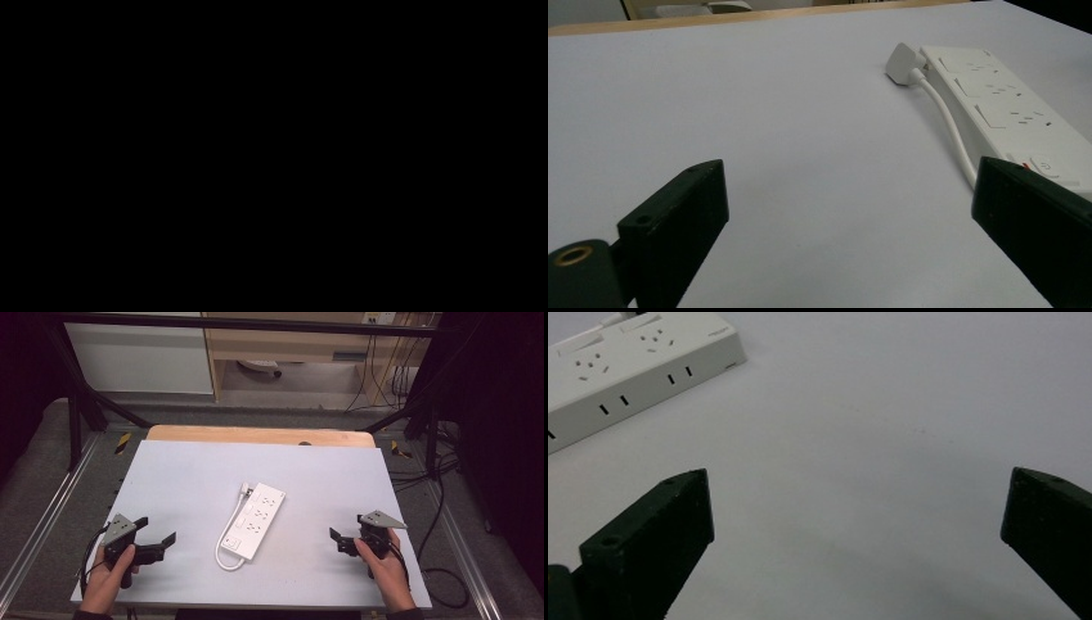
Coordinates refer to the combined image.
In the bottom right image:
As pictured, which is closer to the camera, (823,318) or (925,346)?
(925,346)

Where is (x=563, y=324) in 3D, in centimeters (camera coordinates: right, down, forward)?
(-25.4, -14.0, 32.2)

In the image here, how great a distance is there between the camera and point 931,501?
14.6 centimetres

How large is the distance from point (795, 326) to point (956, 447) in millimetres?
175

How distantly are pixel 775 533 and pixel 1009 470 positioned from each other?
0.373ft

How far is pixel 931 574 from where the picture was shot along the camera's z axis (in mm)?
126

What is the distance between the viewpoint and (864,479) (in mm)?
158

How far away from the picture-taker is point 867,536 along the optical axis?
0.14 meters

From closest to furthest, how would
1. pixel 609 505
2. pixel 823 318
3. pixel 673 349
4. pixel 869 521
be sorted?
pixel 869 521 < pixel 609 505 < pixel 673 349 < pixel 823 318

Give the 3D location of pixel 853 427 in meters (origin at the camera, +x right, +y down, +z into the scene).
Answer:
(0.019, -0.022, 0.182)

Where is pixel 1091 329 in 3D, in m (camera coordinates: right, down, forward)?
(0.191, -0.096, 0.219)

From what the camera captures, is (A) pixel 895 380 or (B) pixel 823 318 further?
(B) pixel 823 318

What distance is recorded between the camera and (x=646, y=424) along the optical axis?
0.21 meters

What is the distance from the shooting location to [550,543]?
0.513 feet

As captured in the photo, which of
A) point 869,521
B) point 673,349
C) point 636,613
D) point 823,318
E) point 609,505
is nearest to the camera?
point 636,613

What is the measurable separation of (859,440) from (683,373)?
5.09 inches

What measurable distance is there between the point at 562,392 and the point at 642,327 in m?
0.08

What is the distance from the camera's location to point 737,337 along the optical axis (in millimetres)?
225

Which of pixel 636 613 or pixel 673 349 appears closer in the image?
pixel 636 613

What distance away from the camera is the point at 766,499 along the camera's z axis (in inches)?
6.21

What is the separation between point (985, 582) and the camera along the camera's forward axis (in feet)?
0.40

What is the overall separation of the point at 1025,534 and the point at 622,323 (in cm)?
29.4

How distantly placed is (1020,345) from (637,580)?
10.01 inches
